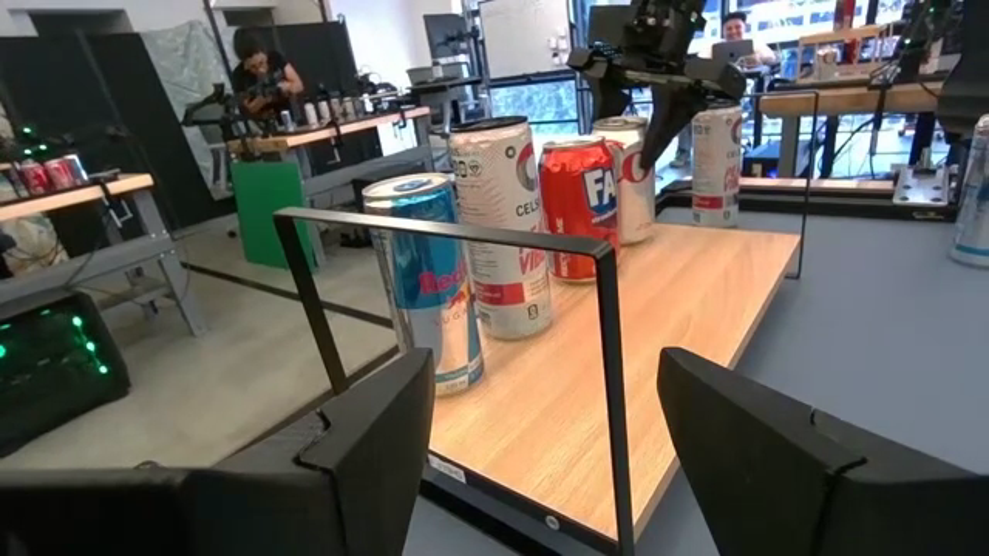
The approach depth from the fingertips to the red can @ (x=578, y=186) is about 326mm.
The arm's lateral step to align the jaws with the red can @ (x=578, y=186) is 55mm to the right.
